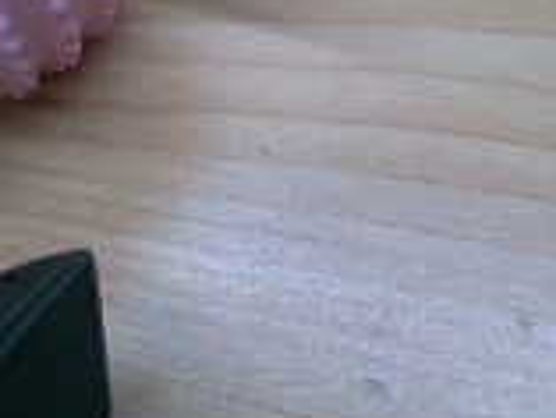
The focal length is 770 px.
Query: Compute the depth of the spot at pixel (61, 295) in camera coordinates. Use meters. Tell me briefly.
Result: Depth: 0.079 m.
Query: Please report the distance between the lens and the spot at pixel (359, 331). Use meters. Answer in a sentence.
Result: It's 0.104 m away.
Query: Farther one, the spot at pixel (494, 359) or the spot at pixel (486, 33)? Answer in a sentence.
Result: The spot at pixel (486, 33) is more distant.
